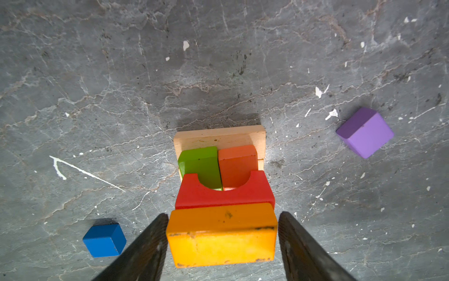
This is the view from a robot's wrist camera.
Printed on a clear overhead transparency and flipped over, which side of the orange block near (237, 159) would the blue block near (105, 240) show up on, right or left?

right

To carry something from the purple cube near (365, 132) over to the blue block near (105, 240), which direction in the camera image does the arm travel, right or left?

left

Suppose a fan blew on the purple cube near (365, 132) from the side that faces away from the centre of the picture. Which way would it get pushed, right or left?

left

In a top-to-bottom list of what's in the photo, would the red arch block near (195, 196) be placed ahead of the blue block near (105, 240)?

yes

